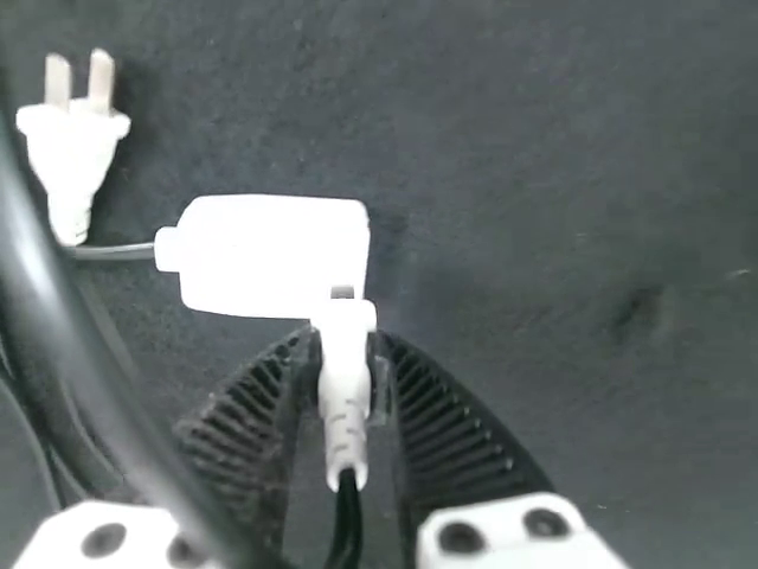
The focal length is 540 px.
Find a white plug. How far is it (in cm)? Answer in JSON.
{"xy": [75, 135], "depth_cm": 13.6}
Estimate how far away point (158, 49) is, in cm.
13.9
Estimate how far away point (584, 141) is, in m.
0.151
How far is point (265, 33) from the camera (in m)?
0.138
